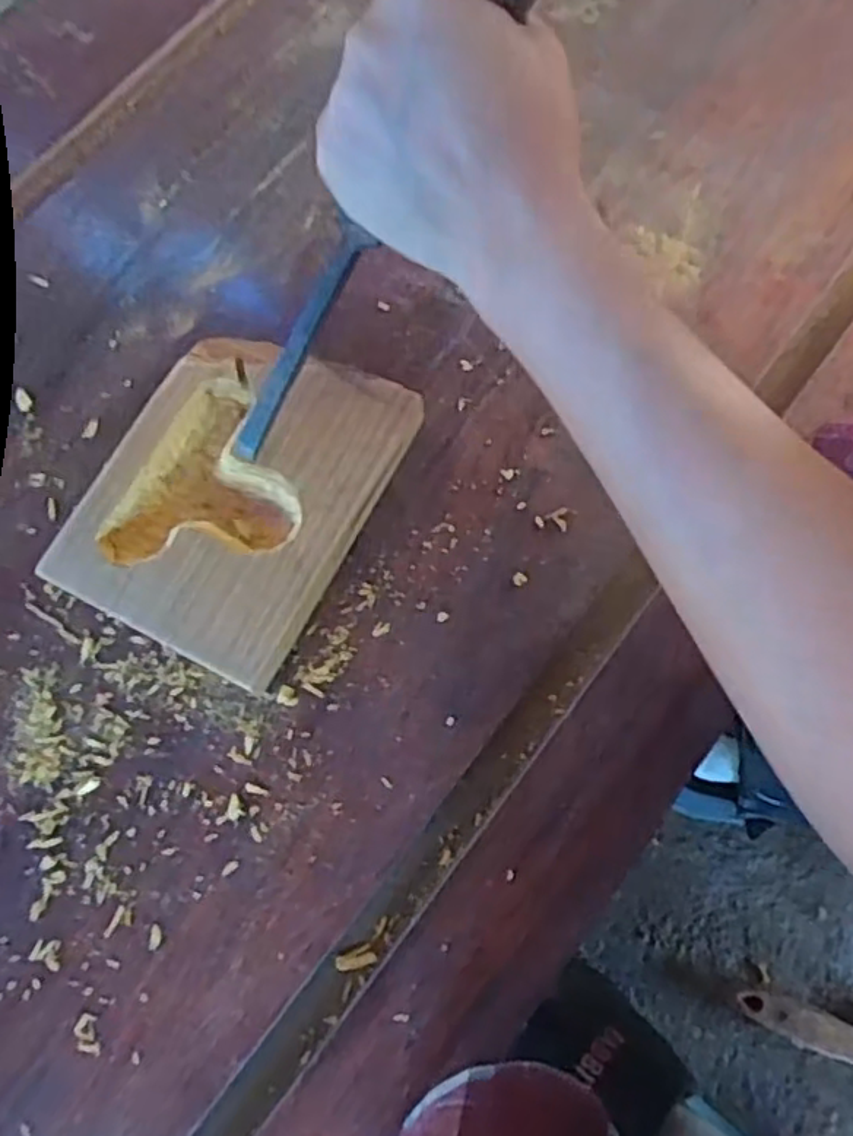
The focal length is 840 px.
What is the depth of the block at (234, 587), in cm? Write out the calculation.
Edge pixels: (315, 358), (151, 639)
Real size ≈ 14.1 cm
Size in pixels = √((315 − 151)² + (639 − 358)²) = 325 px
Distance from the camera = focal length × real size / size in pixels = 840 × 14.1 / 325 = 36.4 cm
